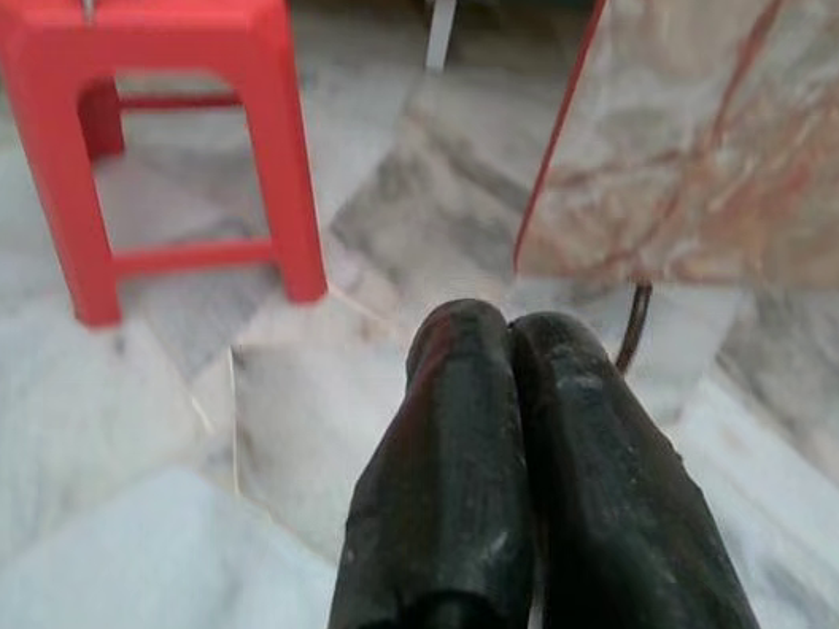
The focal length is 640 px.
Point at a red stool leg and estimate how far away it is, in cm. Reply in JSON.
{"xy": [45, 110], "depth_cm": 61.7}
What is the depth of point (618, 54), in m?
0.51
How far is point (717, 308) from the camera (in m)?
1.07
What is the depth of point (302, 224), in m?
0.82
